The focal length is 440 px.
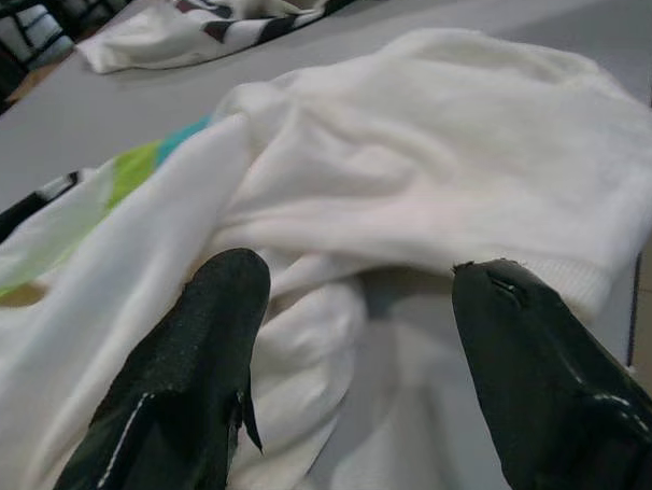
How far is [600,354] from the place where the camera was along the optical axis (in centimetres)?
6.5

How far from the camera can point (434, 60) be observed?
0.188 m

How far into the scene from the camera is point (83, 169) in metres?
0.304

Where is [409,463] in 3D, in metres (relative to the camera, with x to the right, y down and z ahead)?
(0.022, 0.058, 0.117)

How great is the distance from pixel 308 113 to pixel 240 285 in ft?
0.362

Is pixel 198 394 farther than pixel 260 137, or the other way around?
pixel 260 137

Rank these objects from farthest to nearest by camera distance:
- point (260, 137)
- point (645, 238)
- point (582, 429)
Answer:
point (260, 137), point (645, 238), point (582, 429)

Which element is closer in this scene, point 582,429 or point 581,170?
point 582,429

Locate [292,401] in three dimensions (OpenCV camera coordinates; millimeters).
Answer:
(-10, 46, 128)

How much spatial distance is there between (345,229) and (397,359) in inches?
1.68

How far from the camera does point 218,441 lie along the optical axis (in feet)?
0.225

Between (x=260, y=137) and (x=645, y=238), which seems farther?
(x=260, y=137)

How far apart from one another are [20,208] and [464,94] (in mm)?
279

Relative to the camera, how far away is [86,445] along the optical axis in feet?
0.185

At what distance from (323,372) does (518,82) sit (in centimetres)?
13.4

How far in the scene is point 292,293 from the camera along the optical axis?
137mm

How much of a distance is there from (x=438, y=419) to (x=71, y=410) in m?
0.093

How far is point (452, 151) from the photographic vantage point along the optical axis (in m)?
0.168

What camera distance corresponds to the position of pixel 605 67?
7.02 inches

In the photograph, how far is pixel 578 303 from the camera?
12.1 centimetres

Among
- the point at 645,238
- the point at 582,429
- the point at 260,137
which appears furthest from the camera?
the point at 260,137

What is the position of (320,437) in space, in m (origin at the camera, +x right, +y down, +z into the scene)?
(-0.002, 0.056, 0.128)

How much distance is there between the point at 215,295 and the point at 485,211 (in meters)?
0.102
